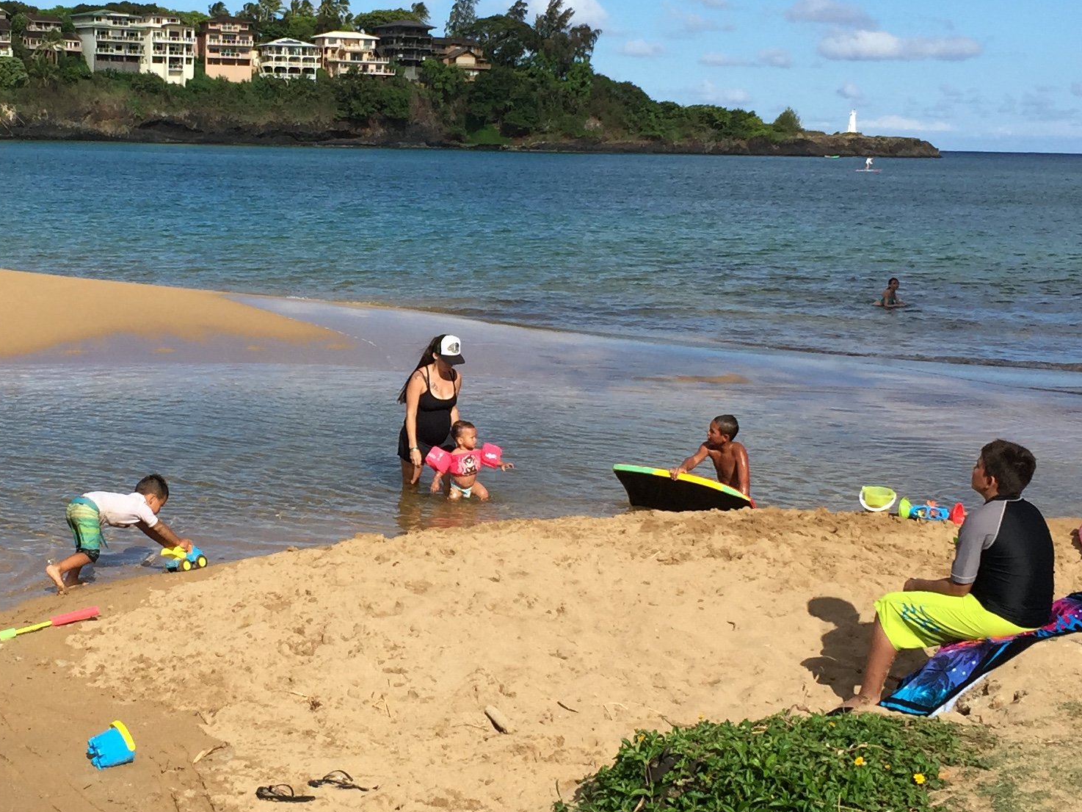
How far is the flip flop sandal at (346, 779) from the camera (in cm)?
734.8
